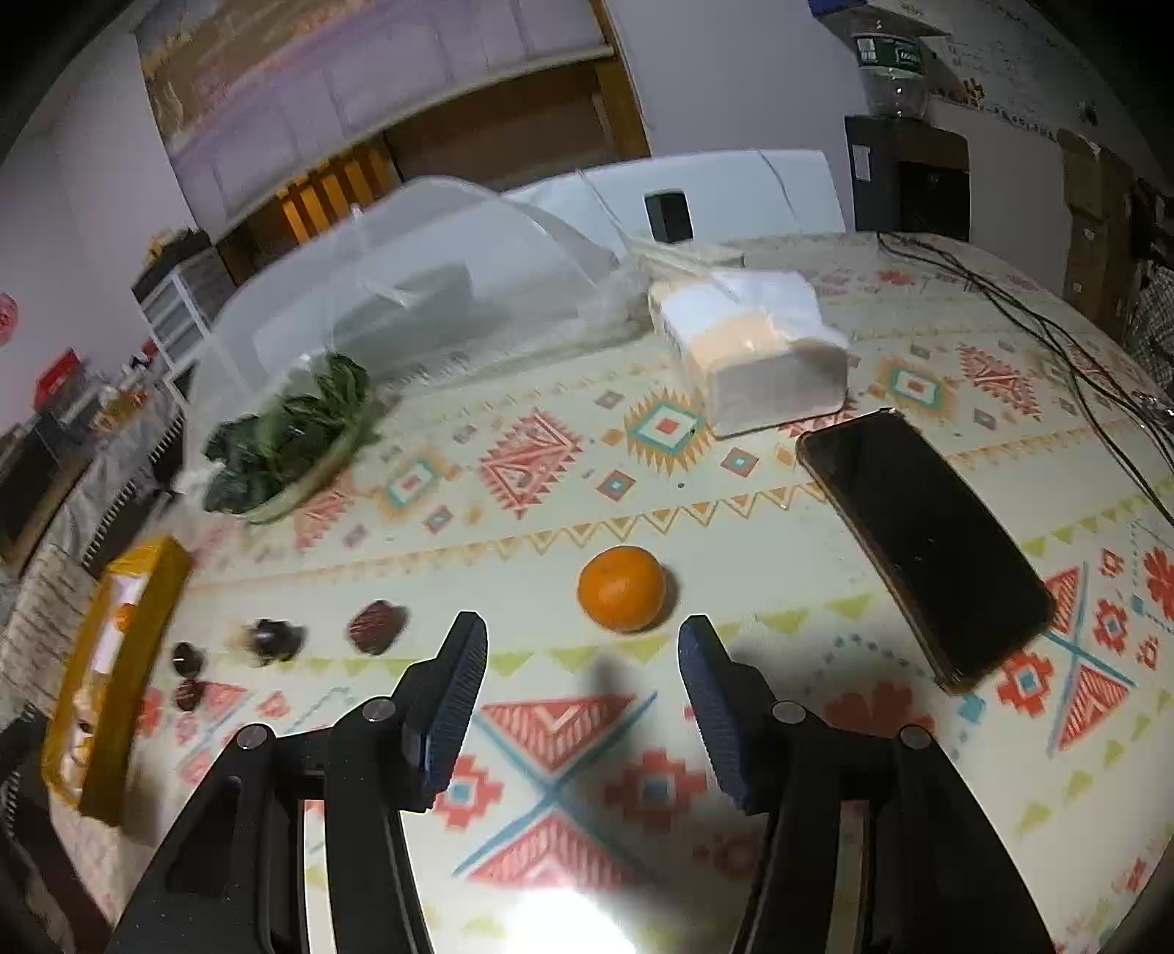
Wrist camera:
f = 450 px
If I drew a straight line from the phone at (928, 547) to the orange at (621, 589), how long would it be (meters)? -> 0.142 m
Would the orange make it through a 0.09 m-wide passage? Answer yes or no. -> yes
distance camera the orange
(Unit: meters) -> 0.175 m
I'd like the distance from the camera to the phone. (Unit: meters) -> 0.157 m
